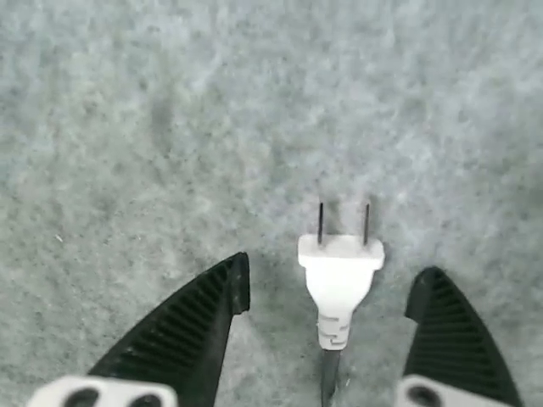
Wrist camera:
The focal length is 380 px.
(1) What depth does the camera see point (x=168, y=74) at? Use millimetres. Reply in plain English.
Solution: Estimated at 106 mm.
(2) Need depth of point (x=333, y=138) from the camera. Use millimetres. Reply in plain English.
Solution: Maybe 106 mm.
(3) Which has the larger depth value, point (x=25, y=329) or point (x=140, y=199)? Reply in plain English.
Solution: I think point (x=25, y=329).
